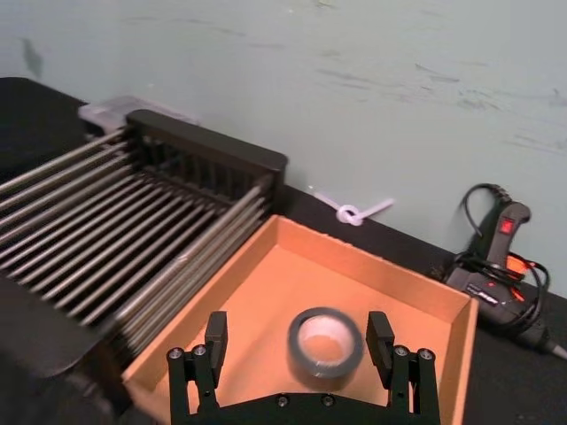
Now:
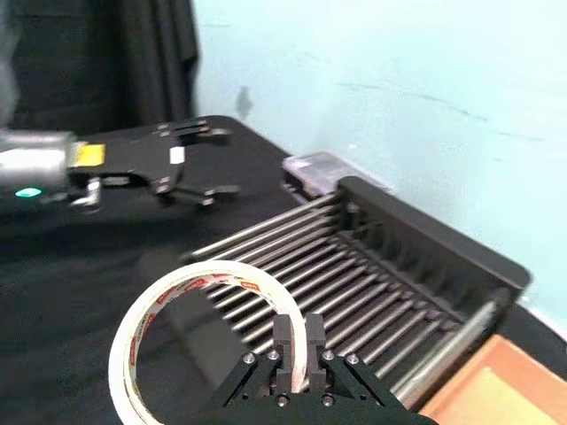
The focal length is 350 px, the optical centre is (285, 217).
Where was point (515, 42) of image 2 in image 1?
out of view
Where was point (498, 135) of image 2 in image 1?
[253, 48]
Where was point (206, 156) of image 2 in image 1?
out of view
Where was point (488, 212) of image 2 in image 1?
[267, 120]
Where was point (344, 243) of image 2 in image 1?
[150, 177]
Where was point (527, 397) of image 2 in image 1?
[306, 256]
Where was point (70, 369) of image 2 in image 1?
out of view
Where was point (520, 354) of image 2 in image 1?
[292, 224]
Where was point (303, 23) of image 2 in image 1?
out of view
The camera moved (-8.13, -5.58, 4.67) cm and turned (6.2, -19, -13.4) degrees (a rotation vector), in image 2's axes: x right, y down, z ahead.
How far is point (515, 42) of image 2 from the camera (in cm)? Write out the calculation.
In image 1: out of view, so can't triangulate
Depth by eye ~ 32.2 cm
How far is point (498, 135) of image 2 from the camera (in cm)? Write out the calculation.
In image 1: (253, 48)
Lens distortion: small
With the camera's turn undone = (253, 48) rotated by (-6.2, 19, 13.4) degrees = (405, 97)
Parallax in x = 405 - 498 = -93 px
Pixels from centre = 405 - 285 = 120 px
Depth = (focal length * move right - pixels from centre * move ahead) / parallax = (350 * (-8.13) - 120 * 4.67) / (-93) = (-2845.5 - 560.4) / (-93) = -3405.9 / (-93) = 36.6 cm
